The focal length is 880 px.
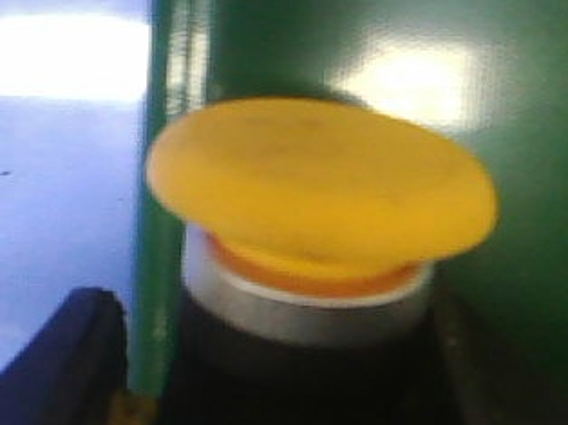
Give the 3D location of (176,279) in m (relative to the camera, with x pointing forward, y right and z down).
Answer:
(0.165, -0.020, 0.012)

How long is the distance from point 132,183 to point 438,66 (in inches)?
3.87

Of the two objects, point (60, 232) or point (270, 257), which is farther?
point (60, 232)

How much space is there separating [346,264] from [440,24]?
0.068 m

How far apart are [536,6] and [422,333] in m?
0.071

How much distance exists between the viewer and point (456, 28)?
15.5cm

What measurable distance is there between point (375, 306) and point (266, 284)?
0.043ft

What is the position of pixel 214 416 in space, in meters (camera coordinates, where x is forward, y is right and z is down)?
(0.107, -0.008, 0.024)

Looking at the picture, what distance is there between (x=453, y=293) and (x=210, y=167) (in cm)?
3.7

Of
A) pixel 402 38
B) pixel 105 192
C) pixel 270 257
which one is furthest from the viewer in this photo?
pixel 105 192

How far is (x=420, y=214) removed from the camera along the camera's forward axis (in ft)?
0.349

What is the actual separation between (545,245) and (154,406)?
0.081 metres

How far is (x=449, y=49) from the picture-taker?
0.156 m

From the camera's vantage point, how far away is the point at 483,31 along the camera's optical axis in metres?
0.155

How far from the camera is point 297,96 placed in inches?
6.20

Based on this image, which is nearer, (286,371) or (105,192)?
(286,371)

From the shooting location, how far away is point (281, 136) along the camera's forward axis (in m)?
0.118

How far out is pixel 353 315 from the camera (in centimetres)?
10.3

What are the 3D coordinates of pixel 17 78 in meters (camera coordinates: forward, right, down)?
(0.223, -0.068, -0.034)

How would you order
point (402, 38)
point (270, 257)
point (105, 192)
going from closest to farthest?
point (270, 257)
point (402, 38)
point (105, 192)

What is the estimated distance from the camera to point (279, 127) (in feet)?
0.396

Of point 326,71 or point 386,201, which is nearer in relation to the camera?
point 386,201

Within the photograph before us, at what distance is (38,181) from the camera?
0.227 m
